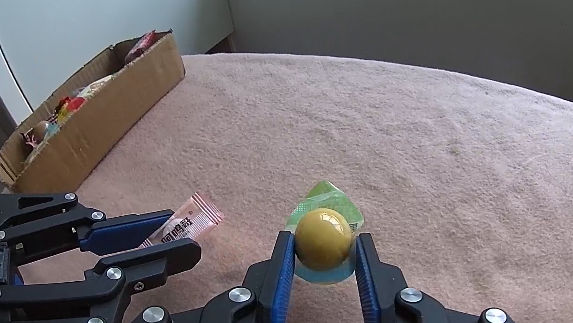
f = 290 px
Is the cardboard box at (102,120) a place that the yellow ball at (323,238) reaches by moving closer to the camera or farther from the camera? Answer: farther
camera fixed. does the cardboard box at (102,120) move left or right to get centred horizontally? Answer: right
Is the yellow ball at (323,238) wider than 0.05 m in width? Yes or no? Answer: no
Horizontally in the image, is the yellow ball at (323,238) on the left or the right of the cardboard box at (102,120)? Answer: right
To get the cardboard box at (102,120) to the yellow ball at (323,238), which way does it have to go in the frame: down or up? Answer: down
